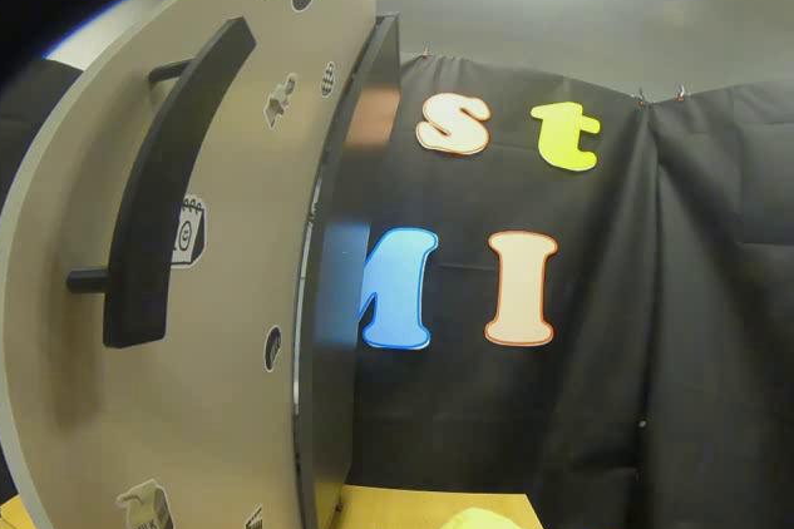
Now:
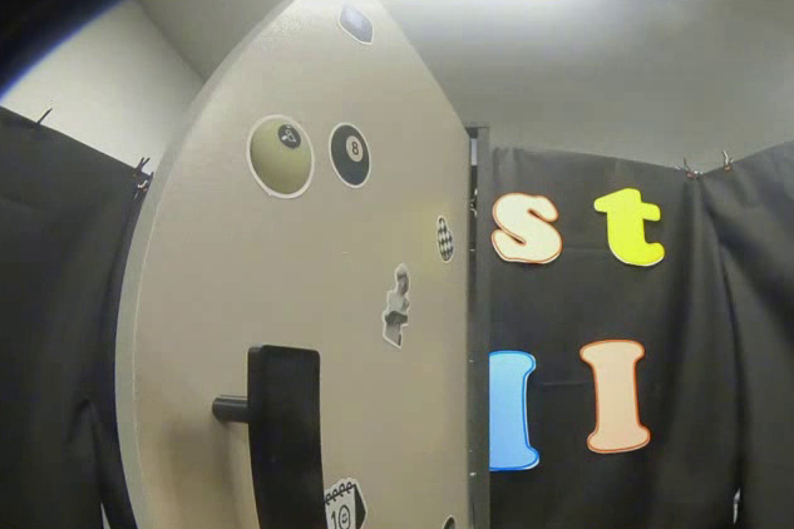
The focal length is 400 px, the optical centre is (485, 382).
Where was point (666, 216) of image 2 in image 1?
[606, 131]
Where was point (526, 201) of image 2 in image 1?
[460, 100]
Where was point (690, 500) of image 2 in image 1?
[591, 413]
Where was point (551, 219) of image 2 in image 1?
[482, 119]
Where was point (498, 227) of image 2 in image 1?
[424, 119]
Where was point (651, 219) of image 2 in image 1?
[589, 131]
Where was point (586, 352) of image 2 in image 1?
[495, 240]
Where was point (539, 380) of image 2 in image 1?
[440, 260]
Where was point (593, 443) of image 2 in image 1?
[491, 332]
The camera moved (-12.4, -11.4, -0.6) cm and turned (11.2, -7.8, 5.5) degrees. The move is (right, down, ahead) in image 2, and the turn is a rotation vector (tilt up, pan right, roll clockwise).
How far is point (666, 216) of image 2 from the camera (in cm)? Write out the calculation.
Match in image 1: (606, 131)
Lens distortion: too large to triangulate
Depth by eye ~ 98.9 cm
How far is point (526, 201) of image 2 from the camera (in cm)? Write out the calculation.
Match in image 1: (460, 100)
Lens distortion: too large to triangulate
Depth by eye ~ 96.5 cm
